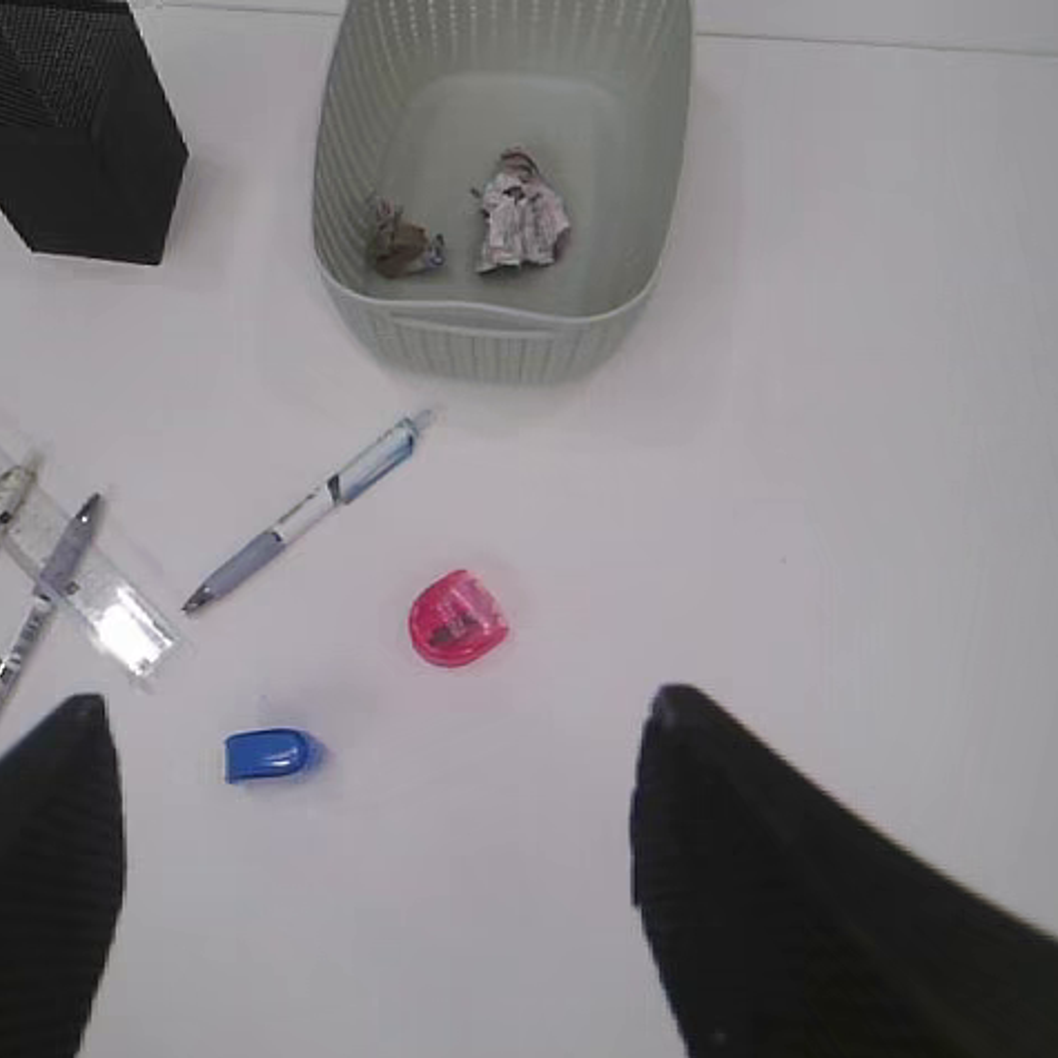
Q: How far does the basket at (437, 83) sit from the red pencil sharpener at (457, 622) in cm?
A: 29.7 cm
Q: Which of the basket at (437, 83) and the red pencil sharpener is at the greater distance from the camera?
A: The basket
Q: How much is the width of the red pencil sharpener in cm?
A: 4.0 cm
